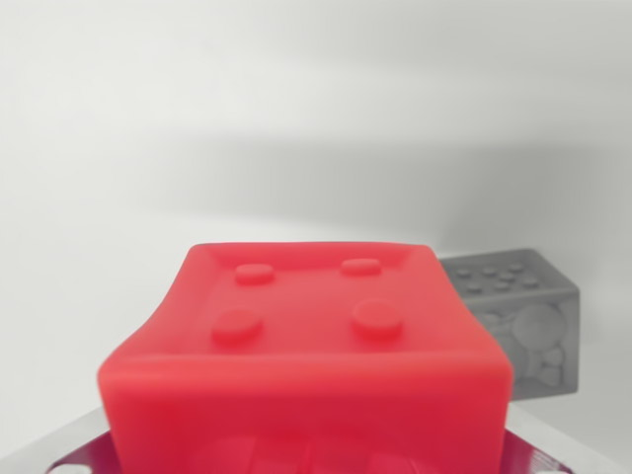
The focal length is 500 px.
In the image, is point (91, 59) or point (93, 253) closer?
point (91, 59)

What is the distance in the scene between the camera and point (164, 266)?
0.272 meters

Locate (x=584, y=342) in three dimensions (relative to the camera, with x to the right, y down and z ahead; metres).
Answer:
(0.147, 0.058, 0.283)

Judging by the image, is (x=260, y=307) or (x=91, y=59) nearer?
(x=260, y=307)

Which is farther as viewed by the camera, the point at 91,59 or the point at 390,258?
the point at 91,59

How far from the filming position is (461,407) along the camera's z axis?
7.0 centimetres

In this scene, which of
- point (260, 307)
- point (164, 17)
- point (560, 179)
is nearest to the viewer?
point (260, 307)

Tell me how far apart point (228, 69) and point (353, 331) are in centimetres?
19.9

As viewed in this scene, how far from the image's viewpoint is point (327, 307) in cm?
8.3

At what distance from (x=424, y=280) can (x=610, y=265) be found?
22.2cm

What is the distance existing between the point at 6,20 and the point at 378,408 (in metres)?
0.263

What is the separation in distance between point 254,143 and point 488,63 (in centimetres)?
12.0

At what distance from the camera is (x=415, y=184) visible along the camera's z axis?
10.16 inches

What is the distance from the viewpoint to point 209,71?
24.3 cm

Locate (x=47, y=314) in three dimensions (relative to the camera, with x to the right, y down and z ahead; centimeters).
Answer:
(-15.3, 4.2, 28.1)

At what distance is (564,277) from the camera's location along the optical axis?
0.230m

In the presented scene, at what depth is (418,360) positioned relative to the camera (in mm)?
69

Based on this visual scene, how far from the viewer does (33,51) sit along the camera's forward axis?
0.241 meters

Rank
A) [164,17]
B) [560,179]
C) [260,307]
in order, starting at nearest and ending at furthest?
[260,307] → [164,17] → [560,179]

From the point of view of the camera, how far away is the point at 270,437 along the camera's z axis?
71 millimetres

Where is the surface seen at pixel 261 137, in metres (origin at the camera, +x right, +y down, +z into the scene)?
(-0.031, -0.051, 0.252)

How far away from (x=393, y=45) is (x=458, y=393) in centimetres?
20.5

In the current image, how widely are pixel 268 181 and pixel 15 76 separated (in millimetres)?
131
